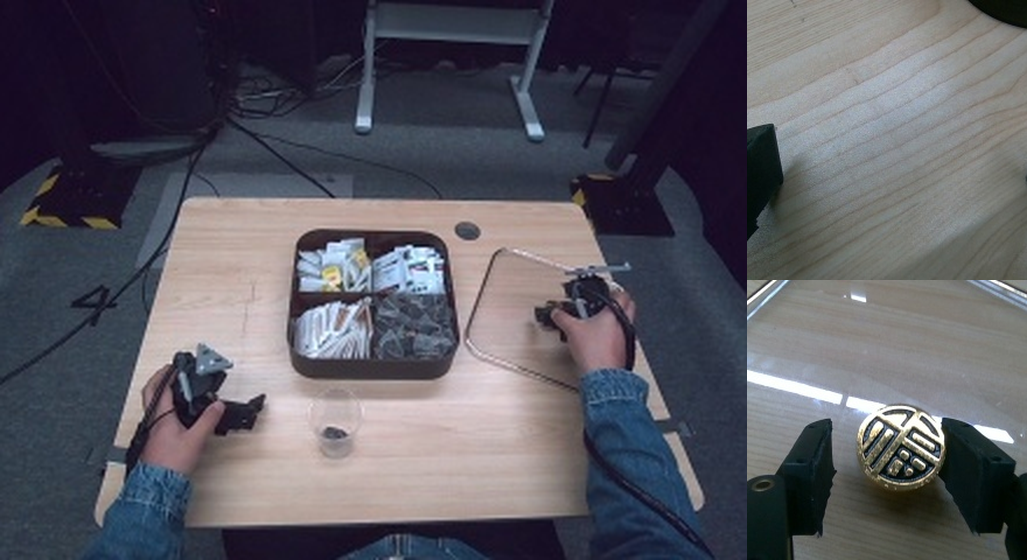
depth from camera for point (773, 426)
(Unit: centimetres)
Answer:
12.4 cm
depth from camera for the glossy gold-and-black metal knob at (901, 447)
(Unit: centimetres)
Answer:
8.3 cm
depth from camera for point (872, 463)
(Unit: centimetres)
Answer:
8.2 cm
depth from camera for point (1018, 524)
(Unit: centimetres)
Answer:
6.7 cm
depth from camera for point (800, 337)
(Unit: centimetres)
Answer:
14.5 cm
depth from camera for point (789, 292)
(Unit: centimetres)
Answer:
15.8 cm
